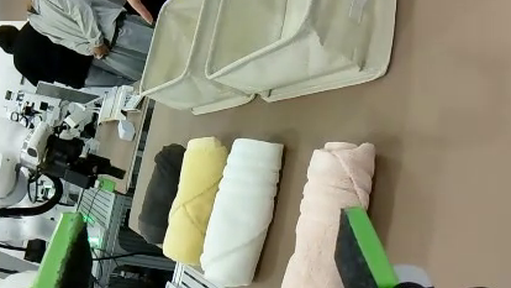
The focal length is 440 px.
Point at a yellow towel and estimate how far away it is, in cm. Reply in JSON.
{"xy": [203, 162], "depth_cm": 76.7}
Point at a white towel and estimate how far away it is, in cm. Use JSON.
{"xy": [241, 215], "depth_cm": 60.1}
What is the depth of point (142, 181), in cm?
123.3
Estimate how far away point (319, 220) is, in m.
0.445
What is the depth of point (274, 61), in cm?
55.4
